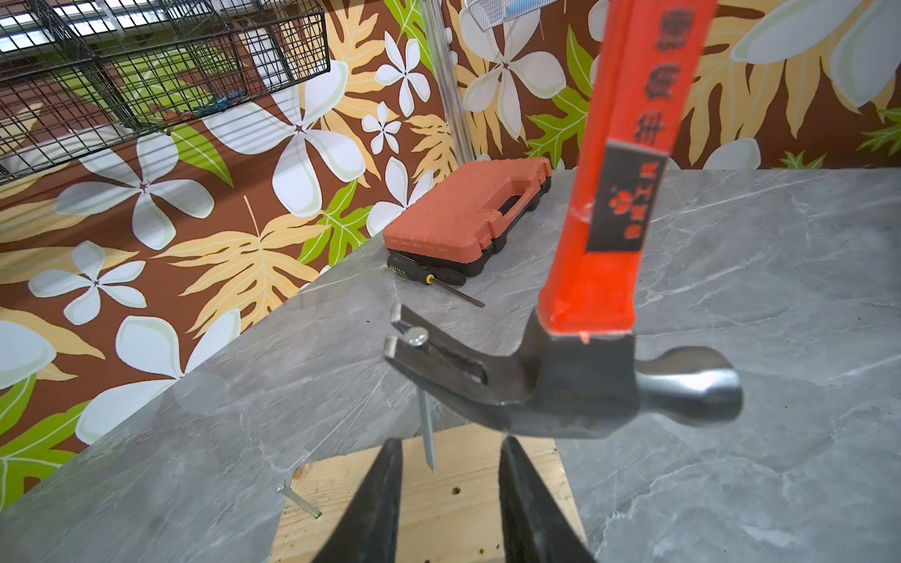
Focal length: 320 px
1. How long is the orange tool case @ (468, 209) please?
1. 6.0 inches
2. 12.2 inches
2
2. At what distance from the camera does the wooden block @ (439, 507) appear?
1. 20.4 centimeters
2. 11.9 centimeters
1
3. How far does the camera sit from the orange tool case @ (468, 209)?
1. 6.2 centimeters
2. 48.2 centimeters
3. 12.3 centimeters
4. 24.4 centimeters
2
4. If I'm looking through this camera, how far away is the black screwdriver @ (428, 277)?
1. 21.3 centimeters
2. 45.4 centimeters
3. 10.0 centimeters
2
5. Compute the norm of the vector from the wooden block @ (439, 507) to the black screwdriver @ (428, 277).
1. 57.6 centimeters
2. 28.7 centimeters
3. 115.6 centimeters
2
